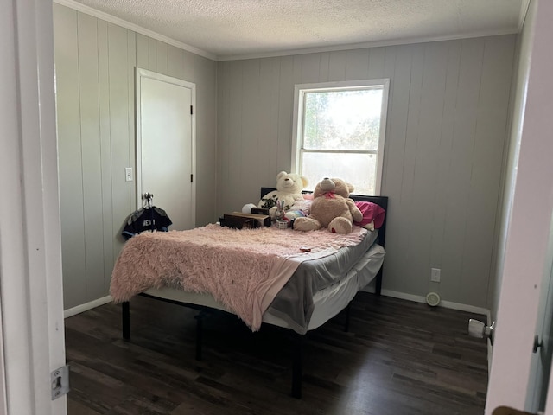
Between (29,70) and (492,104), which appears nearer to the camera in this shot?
(29,70)

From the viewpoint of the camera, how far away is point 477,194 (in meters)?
3.53

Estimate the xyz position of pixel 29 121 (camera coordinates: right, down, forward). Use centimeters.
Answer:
(-43, -15, 70)

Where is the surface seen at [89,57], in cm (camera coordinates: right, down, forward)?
(-152, -122, 322)

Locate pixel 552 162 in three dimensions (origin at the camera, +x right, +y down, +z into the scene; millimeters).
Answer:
(343, -55, 492)

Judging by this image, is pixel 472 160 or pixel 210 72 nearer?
pixel 472 160

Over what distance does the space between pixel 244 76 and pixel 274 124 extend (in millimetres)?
676

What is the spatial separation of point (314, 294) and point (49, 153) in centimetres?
181

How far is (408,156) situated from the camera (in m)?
3.76

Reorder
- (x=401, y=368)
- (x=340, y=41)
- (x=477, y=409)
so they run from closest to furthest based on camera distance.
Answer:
(x=477, y=409), (x=401, y=368), (x=340, y=41)

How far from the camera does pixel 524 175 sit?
1.67ft

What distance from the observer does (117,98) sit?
137 inches

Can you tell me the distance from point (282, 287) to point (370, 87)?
8.05 ft

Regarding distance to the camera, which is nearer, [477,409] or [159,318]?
[477,409]

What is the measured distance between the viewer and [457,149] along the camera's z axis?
11.7ft

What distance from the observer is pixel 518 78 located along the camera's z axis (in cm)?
279

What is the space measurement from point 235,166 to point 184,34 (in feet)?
4.99

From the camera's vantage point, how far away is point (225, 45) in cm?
411

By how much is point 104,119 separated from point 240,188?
5.66 ft

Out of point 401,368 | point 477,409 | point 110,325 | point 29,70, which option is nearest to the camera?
point 29,70

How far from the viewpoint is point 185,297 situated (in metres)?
2.61

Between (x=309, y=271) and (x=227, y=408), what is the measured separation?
858mm

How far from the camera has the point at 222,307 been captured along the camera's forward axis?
2.44 m
